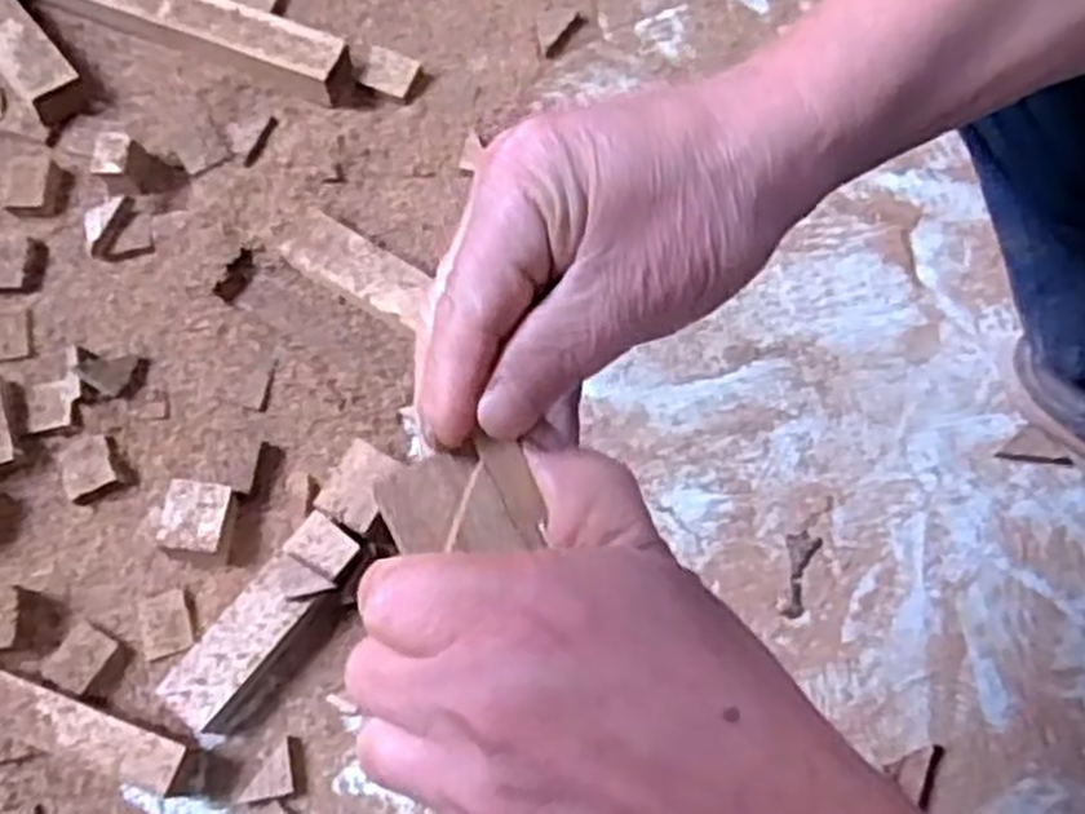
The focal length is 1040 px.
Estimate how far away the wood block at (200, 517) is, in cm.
61.2
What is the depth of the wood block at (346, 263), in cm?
66.3
